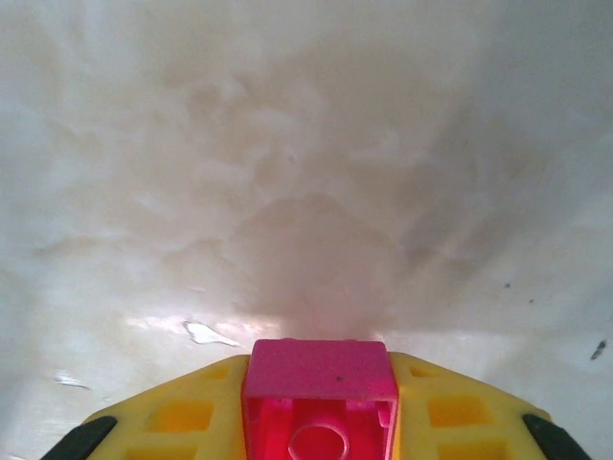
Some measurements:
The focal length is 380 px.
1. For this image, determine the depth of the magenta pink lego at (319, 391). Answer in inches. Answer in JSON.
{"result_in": 2.8}
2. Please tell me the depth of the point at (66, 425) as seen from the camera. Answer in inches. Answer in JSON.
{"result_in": 5.1}
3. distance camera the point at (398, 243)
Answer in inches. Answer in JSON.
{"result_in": 4.0}
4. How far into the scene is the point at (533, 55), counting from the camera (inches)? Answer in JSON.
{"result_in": 3.4}
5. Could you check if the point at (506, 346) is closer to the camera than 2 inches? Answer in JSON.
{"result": false}
